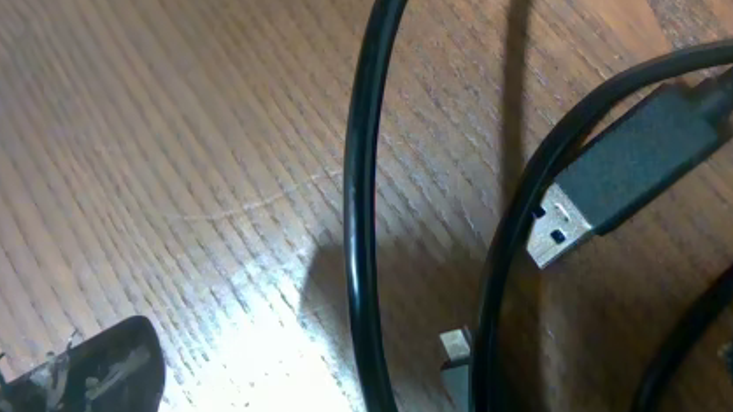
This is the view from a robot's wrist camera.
Q1. Find the distance between the USB plug located at (x=665, y=135) and the camera.
Options: 7 centimeters | 10 centimeters
A1. 10 centimeters

Q2. how to center the jaws on the USB plug located at (x=665, y=135)? left or right, up or down, how much
Options: right: 4 centimeters, down: 3 centimeters | left: 4 centimeters, up: 3 centimeters | right: 4 centimeters, up: 3 centimeters | left: 4 centimeters, down: 3 centimeters
A2. right: 4 centimeters, up: 3 centimeters

